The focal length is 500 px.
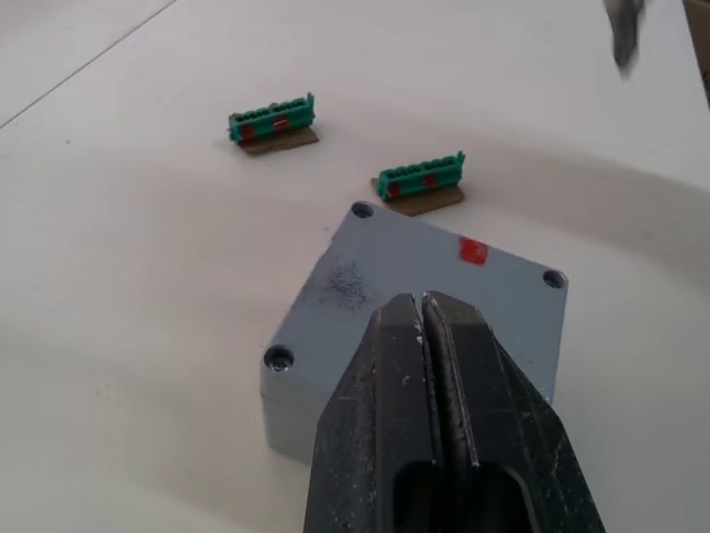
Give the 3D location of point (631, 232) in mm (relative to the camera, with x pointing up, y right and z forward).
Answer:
(18, 149, 265)

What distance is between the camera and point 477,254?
6.63 inches

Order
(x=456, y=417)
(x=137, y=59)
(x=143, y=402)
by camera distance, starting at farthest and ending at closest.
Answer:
(x=137, y=59) > (x=143, y=402) > (x=456, y=417)

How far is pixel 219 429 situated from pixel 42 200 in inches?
5.46

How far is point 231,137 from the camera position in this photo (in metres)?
0.264

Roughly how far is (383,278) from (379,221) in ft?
0.080

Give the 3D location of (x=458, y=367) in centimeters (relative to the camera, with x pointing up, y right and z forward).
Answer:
(-1.4, 1.4, 6.8)

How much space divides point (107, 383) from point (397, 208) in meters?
0.146

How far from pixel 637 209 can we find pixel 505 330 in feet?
0.584

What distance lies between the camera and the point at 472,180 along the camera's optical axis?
275 mm

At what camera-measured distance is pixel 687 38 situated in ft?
1.432

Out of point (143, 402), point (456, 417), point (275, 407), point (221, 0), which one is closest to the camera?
point (456, 417)

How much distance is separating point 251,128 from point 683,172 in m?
0.265

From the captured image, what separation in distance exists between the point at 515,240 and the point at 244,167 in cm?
14.3

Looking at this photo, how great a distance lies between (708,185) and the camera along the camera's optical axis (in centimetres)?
30.3

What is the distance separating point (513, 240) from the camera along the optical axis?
0.250m

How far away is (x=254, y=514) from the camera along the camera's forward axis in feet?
0.517

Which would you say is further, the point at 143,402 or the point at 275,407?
the point at 143,402

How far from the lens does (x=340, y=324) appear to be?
0.143 m

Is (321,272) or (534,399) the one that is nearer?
(534,399)

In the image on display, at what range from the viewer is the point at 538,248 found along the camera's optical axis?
0.815ft

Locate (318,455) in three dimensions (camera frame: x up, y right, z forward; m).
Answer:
(-0.024, -0.005, 0.065)
